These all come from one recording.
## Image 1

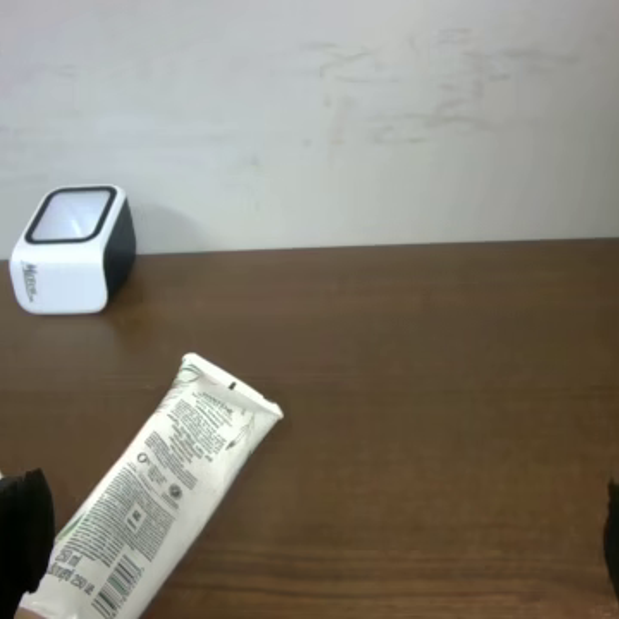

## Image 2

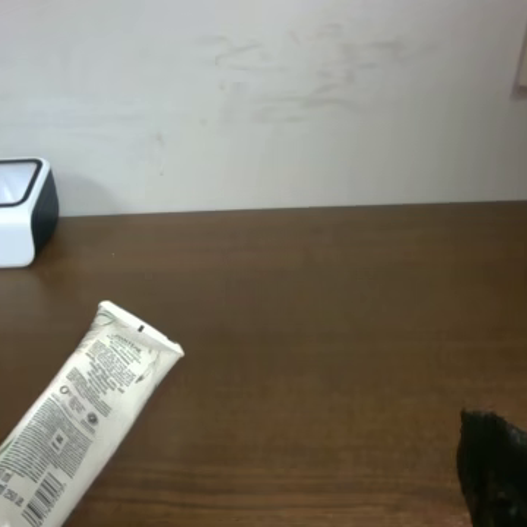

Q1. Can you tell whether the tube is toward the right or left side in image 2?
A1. Left.

